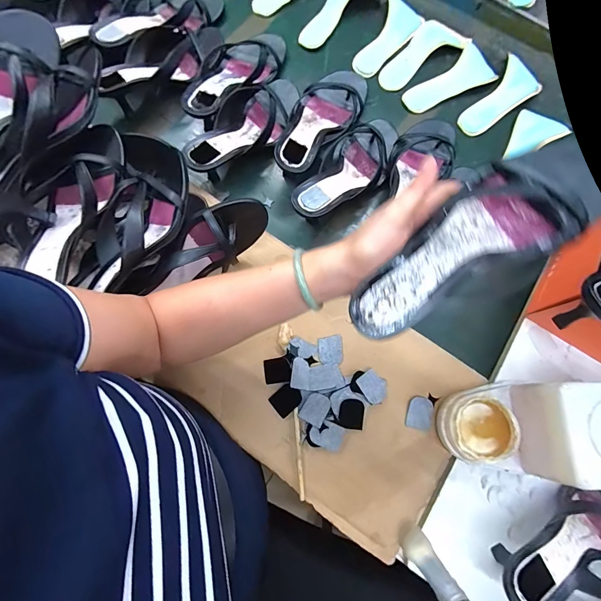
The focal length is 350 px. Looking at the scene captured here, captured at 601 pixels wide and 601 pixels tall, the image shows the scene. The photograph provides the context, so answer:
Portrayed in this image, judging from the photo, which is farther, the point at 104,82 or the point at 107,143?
the point at 104,82

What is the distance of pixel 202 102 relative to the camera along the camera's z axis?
0.508 metres

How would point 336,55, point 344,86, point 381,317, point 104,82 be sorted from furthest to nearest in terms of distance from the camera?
1. point 336,55
2. point 344,86
3. point 104,82
4. point 381,317

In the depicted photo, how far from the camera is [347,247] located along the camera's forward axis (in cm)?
28.8

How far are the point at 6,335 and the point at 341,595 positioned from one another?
46.7 centimetres

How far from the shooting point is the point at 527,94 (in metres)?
0.601

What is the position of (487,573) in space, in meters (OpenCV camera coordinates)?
(0.207, 0.302, 0.384)

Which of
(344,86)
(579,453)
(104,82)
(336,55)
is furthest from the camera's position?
(336,55)

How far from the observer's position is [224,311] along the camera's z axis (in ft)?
1.076

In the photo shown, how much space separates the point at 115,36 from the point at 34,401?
1.918 feet

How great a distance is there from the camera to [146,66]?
1.728ft

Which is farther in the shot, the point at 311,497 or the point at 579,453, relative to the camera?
the point at 311,497

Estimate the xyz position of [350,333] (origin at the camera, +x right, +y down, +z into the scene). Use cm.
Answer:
(6.5, 4.3, 45.5)

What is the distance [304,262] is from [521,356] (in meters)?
0.355

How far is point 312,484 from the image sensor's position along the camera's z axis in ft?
1.351

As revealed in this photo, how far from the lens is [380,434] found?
0.429m

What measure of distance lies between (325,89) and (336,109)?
0.116ft

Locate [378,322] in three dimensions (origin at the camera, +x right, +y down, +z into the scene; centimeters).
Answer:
(6.7, 1.9, 30.0)

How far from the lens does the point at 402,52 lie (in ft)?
2.049

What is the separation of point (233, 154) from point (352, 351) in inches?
12.59

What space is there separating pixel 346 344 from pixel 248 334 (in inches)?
5.90

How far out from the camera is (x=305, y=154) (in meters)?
0.494

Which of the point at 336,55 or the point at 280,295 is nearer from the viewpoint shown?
the point at 280,295
